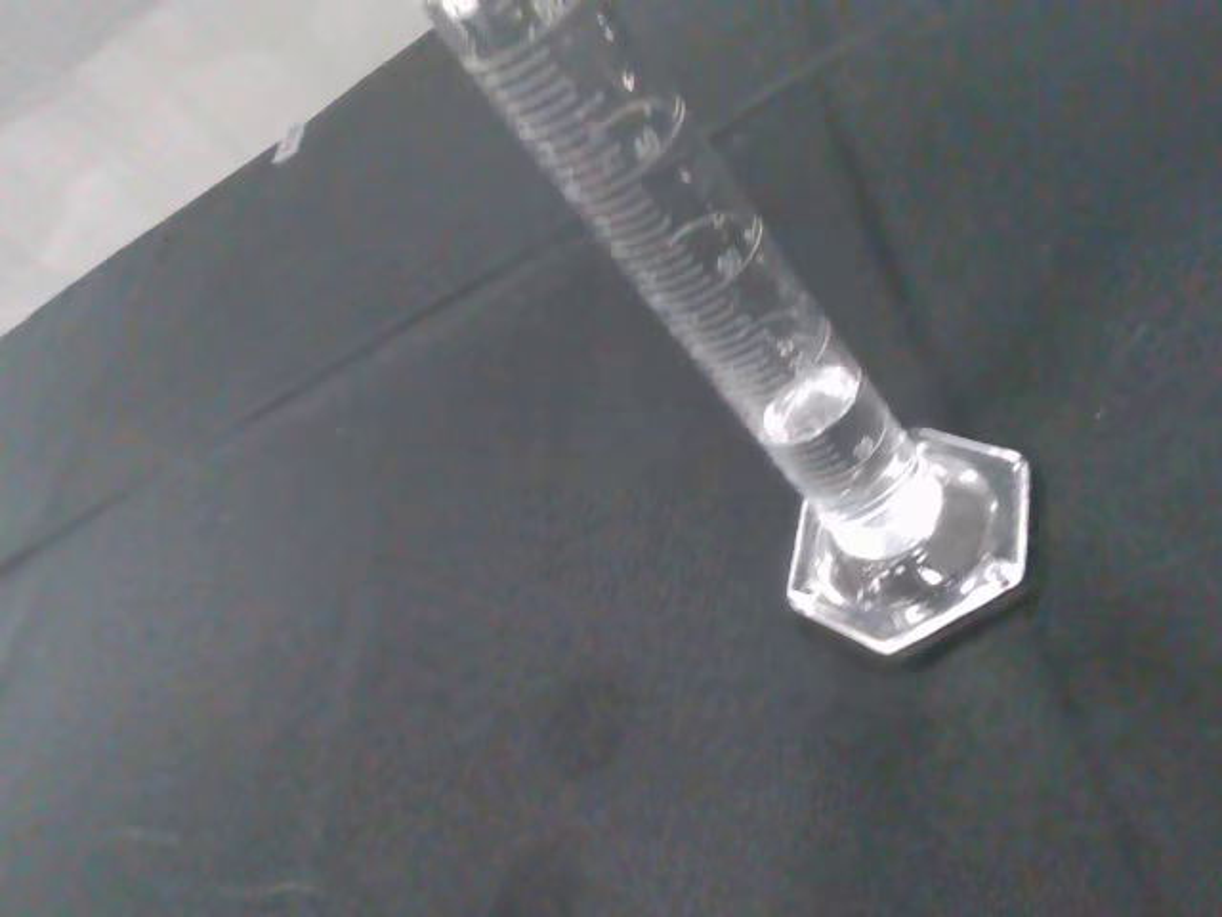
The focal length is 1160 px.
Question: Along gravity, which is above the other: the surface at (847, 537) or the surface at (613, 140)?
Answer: the surface at (613, 140)

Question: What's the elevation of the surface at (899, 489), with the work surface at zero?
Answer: approx. 1.0 inches

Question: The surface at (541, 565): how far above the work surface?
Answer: approx. 0.0 inches

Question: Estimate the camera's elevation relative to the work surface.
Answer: approx. 8.5 inches

